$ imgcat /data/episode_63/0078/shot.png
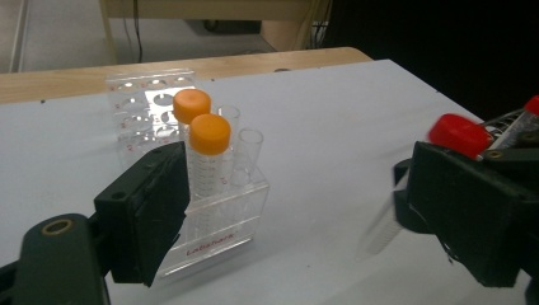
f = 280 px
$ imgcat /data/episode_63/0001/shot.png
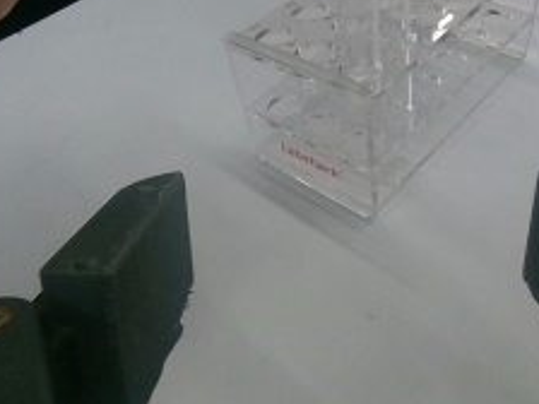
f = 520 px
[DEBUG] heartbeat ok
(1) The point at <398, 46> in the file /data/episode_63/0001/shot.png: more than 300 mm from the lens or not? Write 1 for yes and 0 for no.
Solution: 0
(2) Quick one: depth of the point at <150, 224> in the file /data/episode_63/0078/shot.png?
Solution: About 71 mm.
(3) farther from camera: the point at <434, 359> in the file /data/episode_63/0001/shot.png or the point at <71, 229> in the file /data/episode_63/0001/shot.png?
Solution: The point at <71, 229> in the file /data/episode_63/0001/shot.png.
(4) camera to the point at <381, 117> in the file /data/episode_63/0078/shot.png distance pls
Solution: About 413 mm.
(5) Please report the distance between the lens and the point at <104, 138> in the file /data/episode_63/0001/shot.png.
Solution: About 321 mm.
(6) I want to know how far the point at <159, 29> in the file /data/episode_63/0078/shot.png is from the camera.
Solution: About 2043 mm.
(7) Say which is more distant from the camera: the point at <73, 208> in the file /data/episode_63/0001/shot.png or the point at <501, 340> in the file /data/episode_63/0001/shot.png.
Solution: The point at <73, 208> in the file /data/episode_63/0001/shot.png.
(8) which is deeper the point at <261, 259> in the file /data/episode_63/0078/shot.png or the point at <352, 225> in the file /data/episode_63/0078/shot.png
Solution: The point at <352, 225> in the file /data/episode_63/0078/shot.png.
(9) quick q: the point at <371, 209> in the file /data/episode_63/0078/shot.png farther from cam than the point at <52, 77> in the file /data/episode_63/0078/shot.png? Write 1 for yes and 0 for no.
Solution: 0
